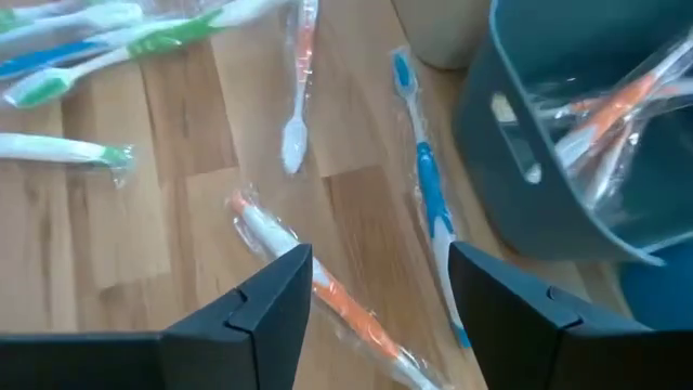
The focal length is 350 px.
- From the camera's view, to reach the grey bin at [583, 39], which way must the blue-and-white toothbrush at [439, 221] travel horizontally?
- Right.
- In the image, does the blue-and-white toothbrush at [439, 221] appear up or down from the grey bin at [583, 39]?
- Down.
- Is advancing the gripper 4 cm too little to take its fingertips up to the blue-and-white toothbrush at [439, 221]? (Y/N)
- Y.
